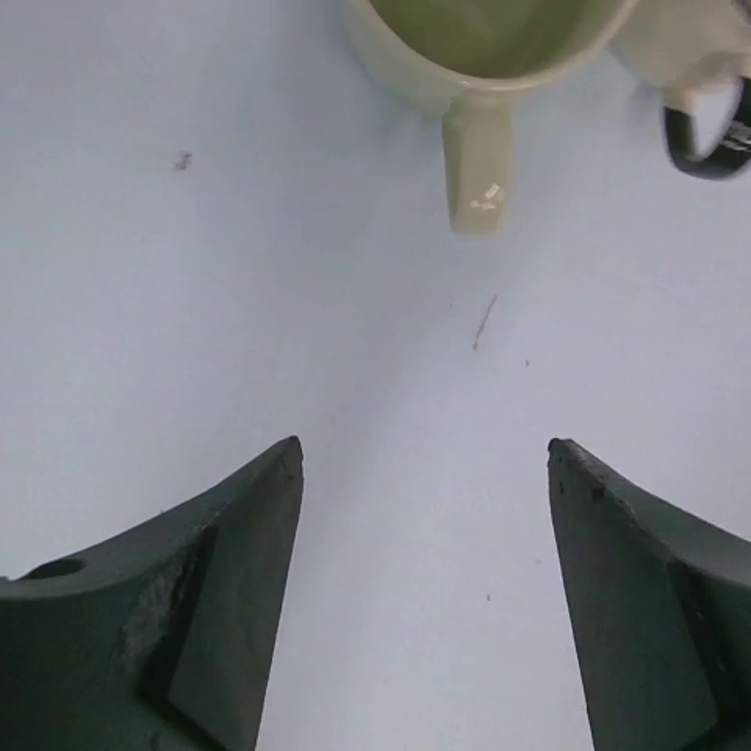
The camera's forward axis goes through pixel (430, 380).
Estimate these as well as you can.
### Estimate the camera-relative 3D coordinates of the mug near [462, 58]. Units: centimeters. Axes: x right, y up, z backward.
1.2, 12.7, -23.9

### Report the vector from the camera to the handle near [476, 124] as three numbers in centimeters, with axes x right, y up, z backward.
1.5, 8.1, -19.4

